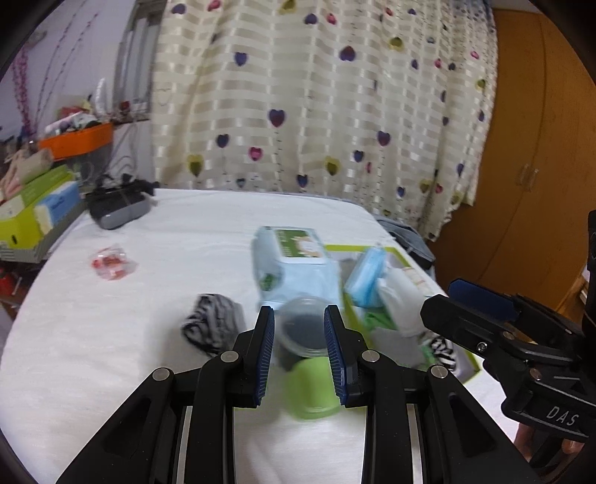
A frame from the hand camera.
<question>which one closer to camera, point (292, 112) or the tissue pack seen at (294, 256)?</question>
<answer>tissue pack seen at (294, 256)</answer>
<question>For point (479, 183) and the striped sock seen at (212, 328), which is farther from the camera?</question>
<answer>point (479, 183)</answer>
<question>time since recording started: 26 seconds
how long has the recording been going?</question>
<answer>it's been going for 26 seconds.</answer>
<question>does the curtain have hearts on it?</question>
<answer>yes, colourful hearts</answer>
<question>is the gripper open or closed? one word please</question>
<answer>open</answer>
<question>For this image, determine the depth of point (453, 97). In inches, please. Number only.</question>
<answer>24.9</answer>
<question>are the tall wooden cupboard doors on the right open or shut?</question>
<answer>the wooden cupboard doors are shut.</answer>
